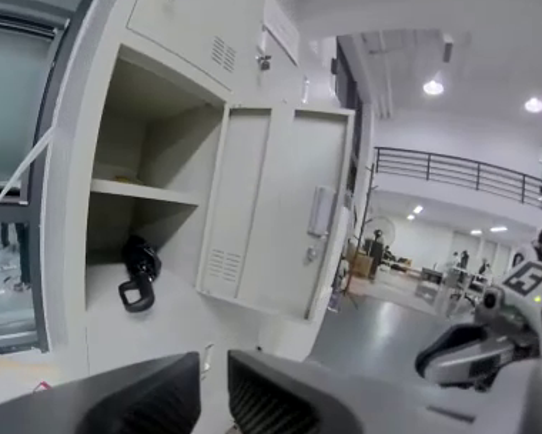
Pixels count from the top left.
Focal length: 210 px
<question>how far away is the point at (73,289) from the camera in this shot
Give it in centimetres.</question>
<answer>20.8 centimetres</answer>
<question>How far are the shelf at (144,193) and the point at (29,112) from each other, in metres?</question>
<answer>0.777 metres</answer>
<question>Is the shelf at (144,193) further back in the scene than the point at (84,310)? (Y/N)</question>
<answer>Y</answer>
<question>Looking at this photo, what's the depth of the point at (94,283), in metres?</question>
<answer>0.317 metres</answer>
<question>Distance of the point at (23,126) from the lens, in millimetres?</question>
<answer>459 millimetres</answer>
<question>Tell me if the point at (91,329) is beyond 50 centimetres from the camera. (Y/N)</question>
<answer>N</answer>
